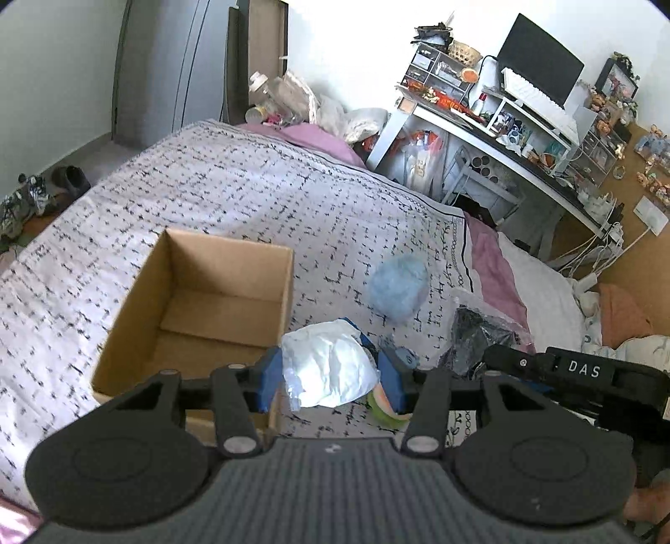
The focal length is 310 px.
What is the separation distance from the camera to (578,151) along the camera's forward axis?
33.88 inches

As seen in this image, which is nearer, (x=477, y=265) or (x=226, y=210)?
(x=226, y=210)

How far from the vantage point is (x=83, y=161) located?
1123 millimetres

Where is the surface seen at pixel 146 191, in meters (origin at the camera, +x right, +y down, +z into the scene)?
(-0.333, -0.158, 0.475)

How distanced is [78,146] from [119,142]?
0.890 ft

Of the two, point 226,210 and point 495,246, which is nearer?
point 226,210

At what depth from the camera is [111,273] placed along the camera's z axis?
0.35m

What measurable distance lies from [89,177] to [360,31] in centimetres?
132.6

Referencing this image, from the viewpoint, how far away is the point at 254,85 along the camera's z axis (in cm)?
80.1

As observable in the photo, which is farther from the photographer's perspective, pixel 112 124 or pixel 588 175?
pixel 112 124

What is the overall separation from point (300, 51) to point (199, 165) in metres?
0.79

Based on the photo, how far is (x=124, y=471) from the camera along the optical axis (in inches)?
1.68

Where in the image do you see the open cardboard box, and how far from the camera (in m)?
[197, 314], 0.348 m

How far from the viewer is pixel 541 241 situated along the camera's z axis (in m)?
1.23

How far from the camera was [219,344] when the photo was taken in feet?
1.09

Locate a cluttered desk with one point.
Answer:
(503, 126)

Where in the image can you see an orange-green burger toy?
(383, 408)

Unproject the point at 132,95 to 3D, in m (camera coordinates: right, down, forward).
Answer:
(-1.026, -0.948, 1.150)

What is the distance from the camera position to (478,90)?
90.4cm

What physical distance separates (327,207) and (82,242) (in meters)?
0.45
